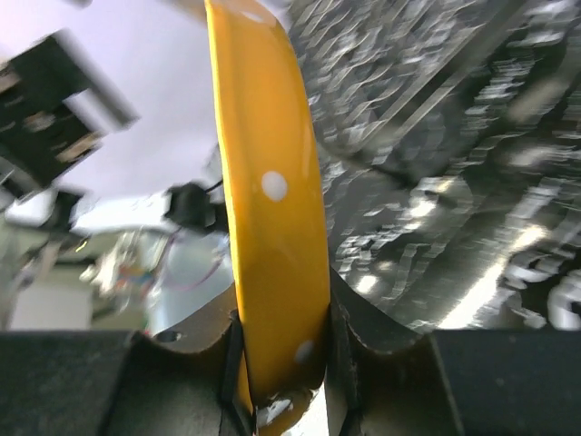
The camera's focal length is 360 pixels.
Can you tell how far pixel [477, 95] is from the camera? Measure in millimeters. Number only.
368
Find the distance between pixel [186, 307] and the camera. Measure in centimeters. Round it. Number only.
86
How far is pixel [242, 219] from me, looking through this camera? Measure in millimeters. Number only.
82
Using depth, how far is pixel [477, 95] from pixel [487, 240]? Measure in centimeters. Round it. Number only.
15
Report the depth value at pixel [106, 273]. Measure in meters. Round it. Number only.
1.48
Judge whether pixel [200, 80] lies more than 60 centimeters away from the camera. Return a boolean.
true
